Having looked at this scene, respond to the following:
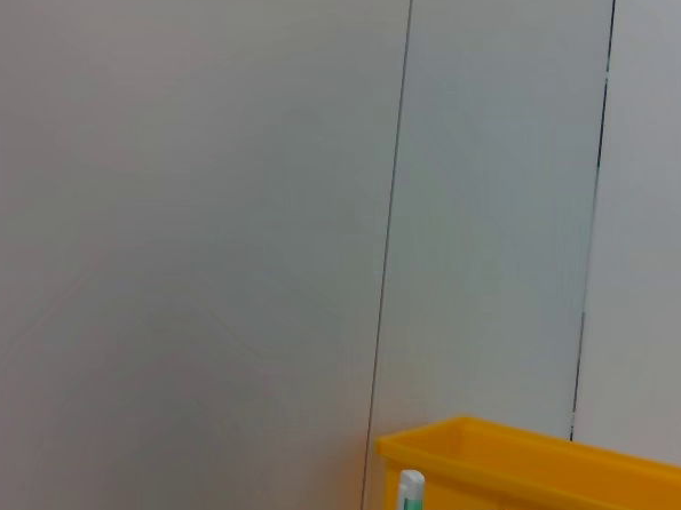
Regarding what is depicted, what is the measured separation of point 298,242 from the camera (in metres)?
0.479

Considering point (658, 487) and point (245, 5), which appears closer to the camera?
point (245, 5)

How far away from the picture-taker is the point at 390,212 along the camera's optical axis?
0.557m

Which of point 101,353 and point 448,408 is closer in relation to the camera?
point 101,353

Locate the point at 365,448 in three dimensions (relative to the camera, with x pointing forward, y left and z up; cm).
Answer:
(55.5, -2.0, -15.4)

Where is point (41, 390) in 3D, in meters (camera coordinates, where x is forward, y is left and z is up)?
(0.350, 0.150, -0.068)

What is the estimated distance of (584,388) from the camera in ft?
2.807

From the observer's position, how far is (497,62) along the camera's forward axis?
2.171ft

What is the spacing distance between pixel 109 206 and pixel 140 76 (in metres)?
0.073

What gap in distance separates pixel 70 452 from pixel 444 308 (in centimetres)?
35.6

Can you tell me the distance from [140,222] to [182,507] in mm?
176

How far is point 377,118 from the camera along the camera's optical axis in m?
0.534

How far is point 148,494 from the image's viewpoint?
403 millimetres

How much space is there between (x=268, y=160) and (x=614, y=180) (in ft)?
1.782

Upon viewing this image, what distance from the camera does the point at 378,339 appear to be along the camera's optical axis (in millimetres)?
558

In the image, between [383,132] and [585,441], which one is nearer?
[383,132]

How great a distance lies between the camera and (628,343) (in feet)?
2.724

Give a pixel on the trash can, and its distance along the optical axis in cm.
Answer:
(543,471), 55.6 cm
